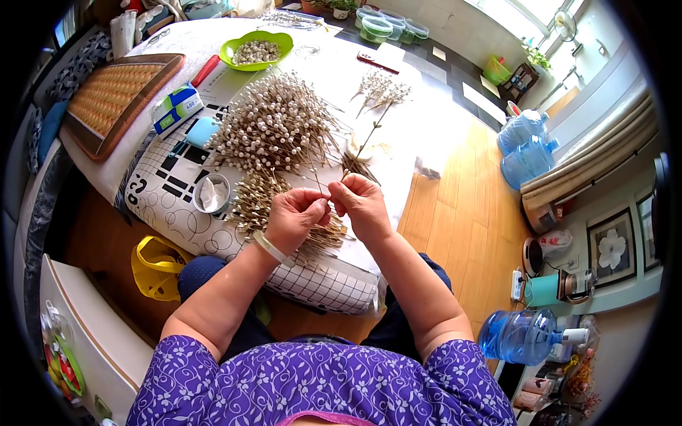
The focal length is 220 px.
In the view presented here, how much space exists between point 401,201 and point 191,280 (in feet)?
1.516

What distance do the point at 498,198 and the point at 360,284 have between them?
4.028 feet

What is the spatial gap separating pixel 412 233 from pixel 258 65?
2.869ft

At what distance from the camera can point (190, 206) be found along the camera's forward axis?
38.7cm

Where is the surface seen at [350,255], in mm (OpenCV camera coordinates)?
(27, 91, 425)

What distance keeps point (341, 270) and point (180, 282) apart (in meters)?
0.302

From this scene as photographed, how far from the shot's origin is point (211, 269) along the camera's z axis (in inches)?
12.47

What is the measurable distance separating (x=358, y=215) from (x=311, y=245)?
128mm

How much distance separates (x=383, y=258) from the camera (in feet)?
1.051

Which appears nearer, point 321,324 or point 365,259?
point 365,259

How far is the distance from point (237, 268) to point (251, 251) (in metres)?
0.033

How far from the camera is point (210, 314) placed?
24.0 centimetres

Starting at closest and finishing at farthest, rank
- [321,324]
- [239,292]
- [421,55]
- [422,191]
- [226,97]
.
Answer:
[239,292]
[226,97]
[321,324]
[422,191]
[421,55]

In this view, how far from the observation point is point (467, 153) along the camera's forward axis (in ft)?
3.807

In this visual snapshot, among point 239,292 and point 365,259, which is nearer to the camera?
point 239,292

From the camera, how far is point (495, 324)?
72.9cm

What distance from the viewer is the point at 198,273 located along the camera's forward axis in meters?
0.299

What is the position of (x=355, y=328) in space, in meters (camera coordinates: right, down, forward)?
(0.070, 0.443, 0.729)

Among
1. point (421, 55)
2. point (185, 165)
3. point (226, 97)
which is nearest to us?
point (185, 165)

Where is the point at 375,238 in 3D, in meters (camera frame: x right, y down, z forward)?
(0.056, 0.041, 0.313)

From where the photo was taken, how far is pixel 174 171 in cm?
40.4

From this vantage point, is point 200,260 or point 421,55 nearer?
point 200,260

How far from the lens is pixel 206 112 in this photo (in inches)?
18.33
